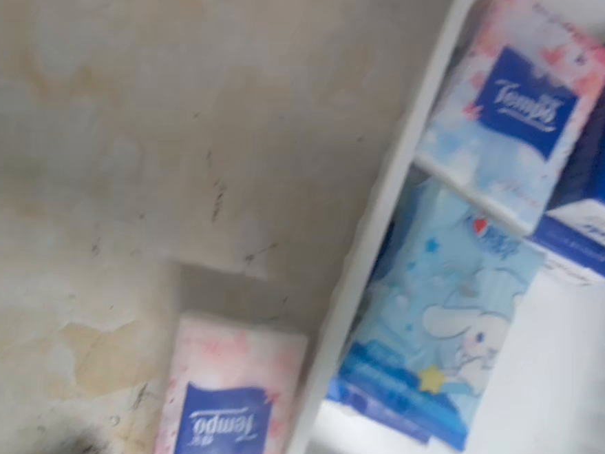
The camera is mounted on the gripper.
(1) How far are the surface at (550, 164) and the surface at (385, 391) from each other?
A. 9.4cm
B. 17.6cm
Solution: A
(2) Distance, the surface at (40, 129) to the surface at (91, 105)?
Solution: 2.2cm
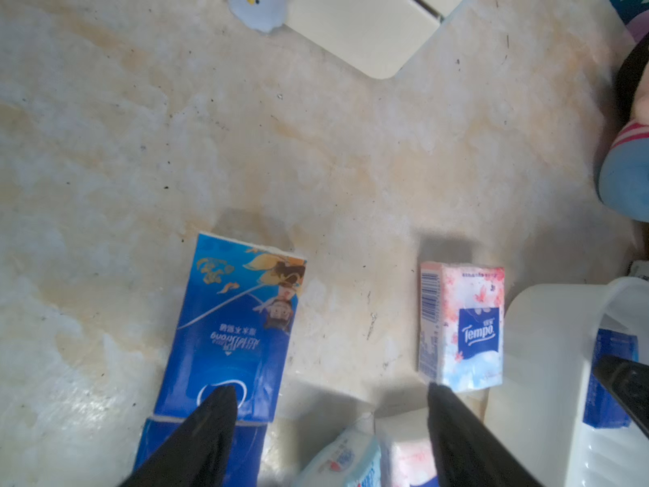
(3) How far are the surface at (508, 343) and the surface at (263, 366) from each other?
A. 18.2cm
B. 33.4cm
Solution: A
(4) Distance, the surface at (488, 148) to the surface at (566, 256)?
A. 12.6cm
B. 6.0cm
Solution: A
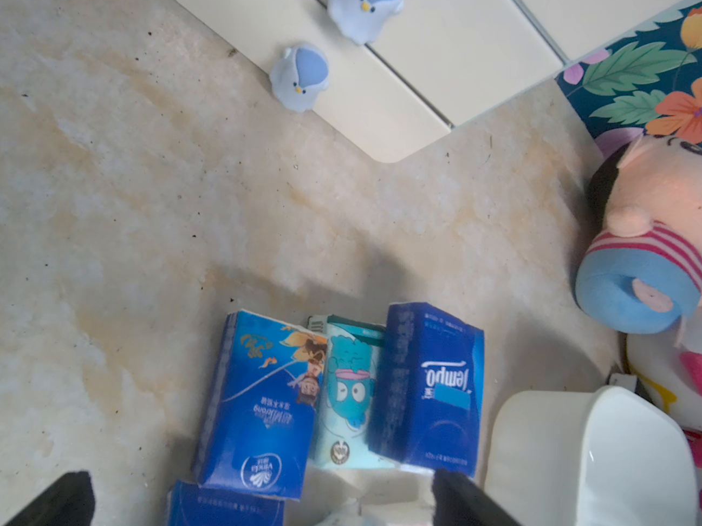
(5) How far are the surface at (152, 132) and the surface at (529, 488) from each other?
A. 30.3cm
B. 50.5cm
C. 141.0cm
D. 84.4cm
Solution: A
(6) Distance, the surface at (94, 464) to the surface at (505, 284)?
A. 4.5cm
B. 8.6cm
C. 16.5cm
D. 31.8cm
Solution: D
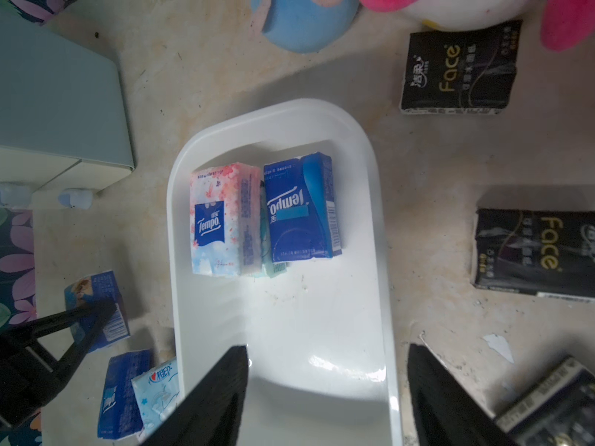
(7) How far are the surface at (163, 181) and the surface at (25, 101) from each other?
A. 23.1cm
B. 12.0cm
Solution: B
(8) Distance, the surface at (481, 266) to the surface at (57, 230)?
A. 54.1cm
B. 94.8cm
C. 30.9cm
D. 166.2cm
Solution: A
